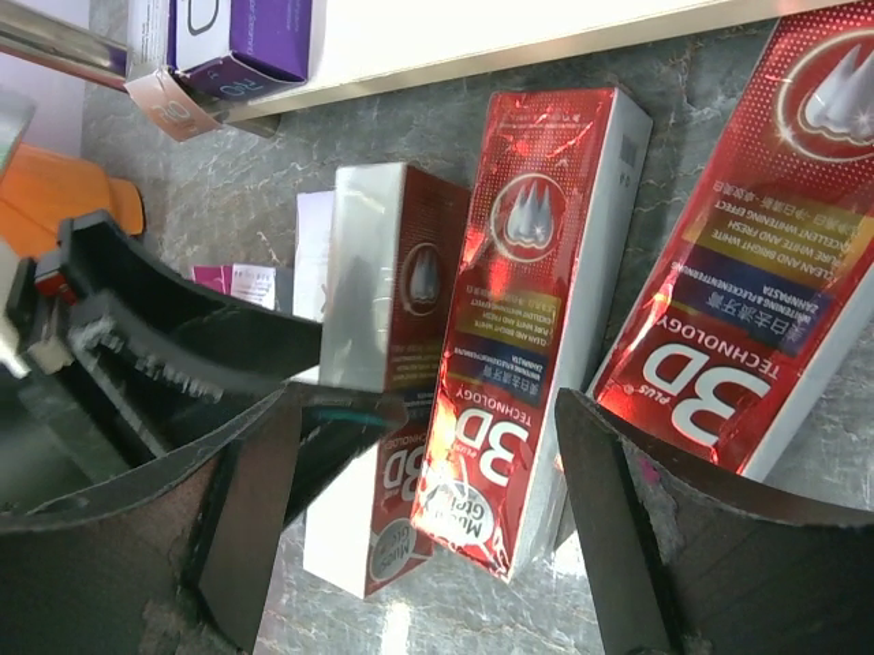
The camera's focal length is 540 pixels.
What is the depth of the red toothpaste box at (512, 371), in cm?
21.7
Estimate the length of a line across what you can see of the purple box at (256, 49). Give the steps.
True span ≈ 6.2 cm
Endpoints: (175, 49), (309, 49)
Span in the image = 309 − 175 = 134 px
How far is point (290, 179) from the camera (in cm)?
36.1
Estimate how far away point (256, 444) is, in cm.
11.2
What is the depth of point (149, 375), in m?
0.15
